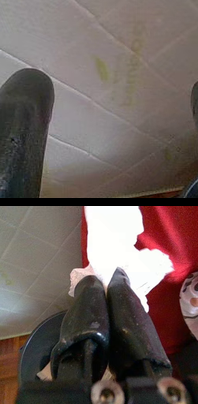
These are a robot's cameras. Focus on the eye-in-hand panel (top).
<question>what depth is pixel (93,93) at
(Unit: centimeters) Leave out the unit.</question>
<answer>47.7</answer>
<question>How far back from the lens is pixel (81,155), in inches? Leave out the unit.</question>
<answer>24.4</answer>
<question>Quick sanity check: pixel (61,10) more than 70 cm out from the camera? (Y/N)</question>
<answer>N</answer>
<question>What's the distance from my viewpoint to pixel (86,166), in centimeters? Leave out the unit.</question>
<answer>66.2</answer>
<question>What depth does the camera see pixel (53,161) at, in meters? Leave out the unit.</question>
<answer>0.620</answer>
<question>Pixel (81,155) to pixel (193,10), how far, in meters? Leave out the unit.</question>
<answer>0.355</answer>
